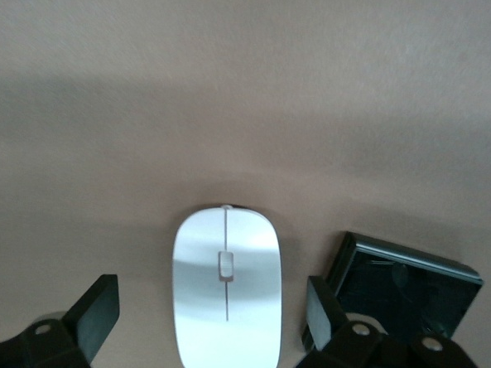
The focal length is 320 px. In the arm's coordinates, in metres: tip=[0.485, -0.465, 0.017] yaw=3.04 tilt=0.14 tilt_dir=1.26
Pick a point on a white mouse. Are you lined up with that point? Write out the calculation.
White mouse: at (227, 268)
Spot straight below the gripper: (212, 294)
Offset right in the picture: about 0.008 m
Offset up in the picture: about 0.014 m
Picture right, in the arm's axes = (cos(yaw), sin(yaw)) = (cos(3.04), sin(3.04)) = (-0.995, 0.101)
Picture up, in the arm's axes = (-sin(yaw), cos(yaw)) = (-0.101, -0.995)
Move = offset right * picture right + offset up * picture up = 0.008 * (-0.995, 0.101) + 0.014 * (-0.101, -0.995) = (-0.009, -0.013) m
New position = tip + move = (0.485, -0.465) + (-0.009, -0.013) = (0.476, -0.478) m
Distance to move = sqrt((-0.009)^2 + (-0.013)^2) = 0.016 m
Lined up (within 0.02 m)? 0.016 < 0.02, so yes
